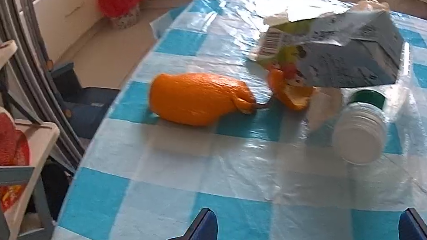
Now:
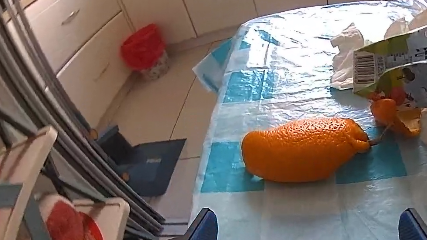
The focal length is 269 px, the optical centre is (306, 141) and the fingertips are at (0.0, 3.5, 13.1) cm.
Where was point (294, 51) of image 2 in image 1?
[232, 22]
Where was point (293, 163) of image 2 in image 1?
[179, 105]
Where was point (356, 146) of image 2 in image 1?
[238, 104]
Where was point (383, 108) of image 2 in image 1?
[273, 78]
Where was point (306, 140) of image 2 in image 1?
[195, 87]
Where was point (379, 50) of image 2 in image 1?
[287, 29]
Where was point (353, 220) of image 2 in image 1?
[215, 164]
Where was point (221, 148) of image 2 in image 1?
[138, 86]
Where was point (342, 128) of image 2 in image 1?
[230, 85]
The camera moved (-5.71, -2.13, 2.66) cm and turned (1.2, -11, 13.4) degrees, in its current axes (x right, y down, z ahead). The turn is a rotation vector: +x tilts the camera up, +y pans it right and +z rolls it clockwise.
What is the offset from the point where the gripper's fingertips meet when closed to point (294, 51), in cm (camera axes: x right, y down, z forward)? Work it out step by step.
Match in image 1: (232, 22)
Lens distortion: too large to triangulate
Depth ≈ 34.0 cm
Right of the camera ≈ -1.6 cm
Down from the camera ≈ -11.8 cm
From the fingertips = (right, down, depth) − fingertips = (-1.6, -11.8, 34.0) − (0.0, 3.5, 13.1) = (-1.6, -15.3, 20.9) cm
Between the fingers? no
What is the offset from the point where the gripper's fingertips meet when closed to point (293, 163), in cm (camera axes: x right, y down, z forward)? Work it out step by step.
Match in image 1: (179, 105)
Lens distortion: too large to triangulate
Depth ≈ 19.5 cm
Right of the camera = (x − centre x) × depth ÷ focal length = (293 − 306) × 19.5 ÷ 269 = -0.9 cm
Down from the camera = (y − centre y) × depth ÷ focal length = (163 − 141) × 19.5 ÷ 269 = 1.6 cm
From the fingertips = (right, down, depth) − fingertips = (-0.9, 1.6, 19.5) − (0.0, 3.5, 13.1) = (-0.9, -1.9, 6.4) cm
Between the fingers? no
